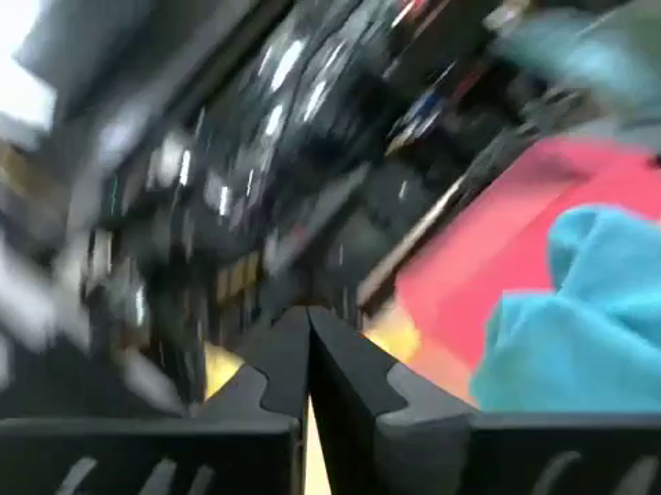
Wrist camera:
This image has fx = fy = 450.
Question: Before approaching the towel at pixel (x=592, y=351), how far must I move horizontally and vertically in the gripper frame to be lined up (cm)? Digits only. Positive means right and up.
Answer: [20.4, -11.1]

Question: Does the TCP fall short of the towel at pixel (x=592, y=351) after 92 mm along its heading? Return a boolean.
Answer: True

